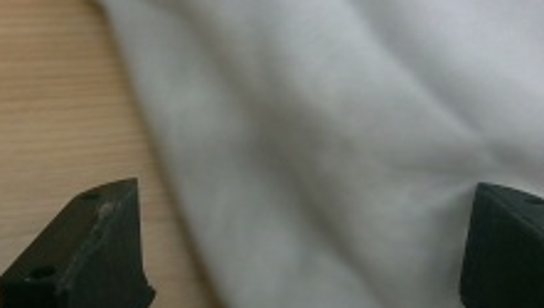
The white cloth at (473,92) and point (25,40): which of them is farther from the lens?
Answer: Probably point (25,40).
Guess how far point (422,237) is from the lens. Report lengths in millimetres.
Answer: It's about 103 millimetres away.
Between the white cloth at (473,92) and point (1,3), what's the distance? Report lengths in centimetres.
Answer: Straight line: 12.5 centimetres.
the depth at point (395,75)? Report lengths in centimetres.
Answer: Around 11.3 centimetres.
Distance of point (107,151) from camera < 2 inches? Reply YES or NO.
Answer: NO
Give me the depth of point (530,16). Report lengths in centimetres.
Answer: 13.7 centimetres, roughly.
